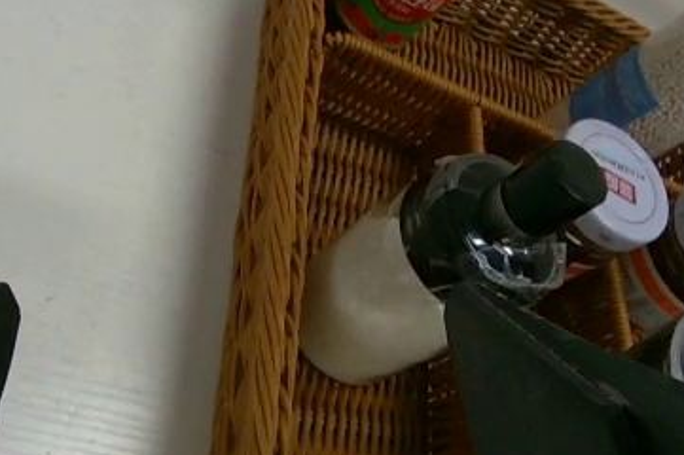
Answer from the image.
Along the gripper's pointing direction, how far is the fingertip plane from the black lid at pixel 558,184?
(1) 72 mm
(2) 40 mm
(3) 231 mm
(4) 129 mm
(1)
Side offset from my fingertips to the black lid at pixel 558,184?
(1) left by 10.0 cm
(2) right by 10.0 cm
(2)
